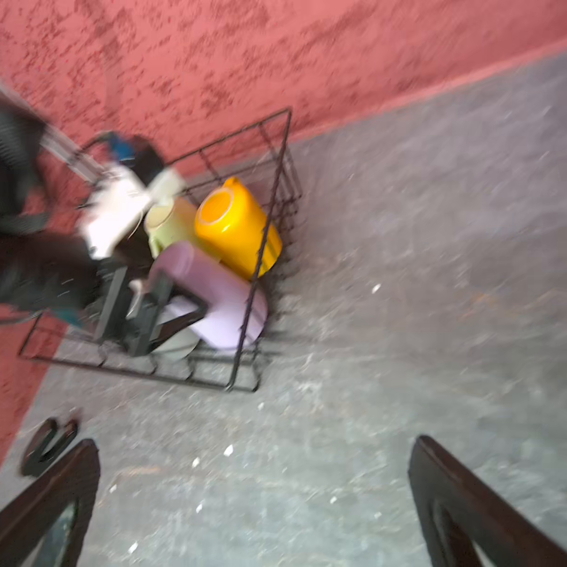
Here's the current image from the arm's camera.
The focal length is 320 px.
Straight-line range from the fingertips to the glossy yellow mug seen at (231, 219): 0.292 m.
